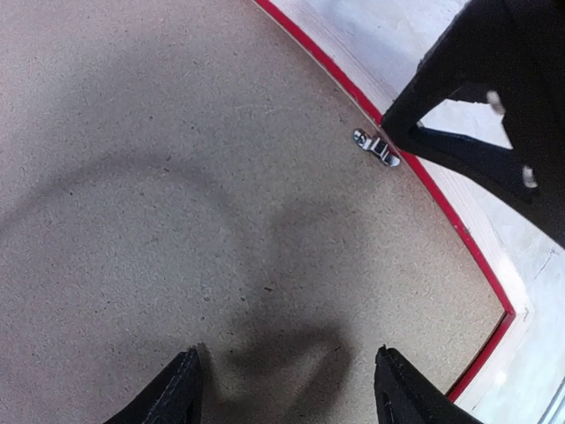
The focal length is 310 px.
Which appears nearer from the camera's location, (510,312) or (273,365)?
(273,365)

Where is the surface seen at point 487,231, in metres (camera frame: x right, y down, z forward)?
(0.097, 0.009, 0.126)

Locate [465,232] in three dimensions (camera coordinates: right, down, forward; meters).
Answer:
(0.083, 0.009, 0.125)

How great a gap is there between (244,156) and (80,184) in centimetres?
6.5

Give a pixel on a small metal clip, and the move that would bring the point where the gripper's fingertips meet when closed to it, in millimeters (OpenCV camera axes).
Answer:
[377, 147], offset (39, -79, 33)

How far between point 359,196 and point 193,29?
106 millimetres

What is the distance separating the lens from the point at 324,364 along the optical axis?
0.354 feet

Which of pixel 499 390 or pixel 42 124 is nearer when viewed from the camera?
pixel 42 124

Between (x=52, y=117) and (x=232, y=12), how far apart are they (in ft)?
0.315

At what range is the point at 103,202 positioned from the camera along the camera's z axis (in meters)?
0.102

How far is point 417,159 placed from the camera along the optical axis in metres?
0.133

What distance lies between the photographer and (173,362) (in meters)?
0.082

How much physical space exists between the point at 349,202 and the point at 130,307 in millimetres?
91

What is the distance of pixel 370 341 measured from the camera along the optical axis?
0.369ft

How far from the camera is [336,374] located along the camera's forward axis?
0.108 metres

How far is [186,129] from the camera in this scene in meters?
0.114

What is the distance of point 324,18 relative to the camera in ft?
0.477
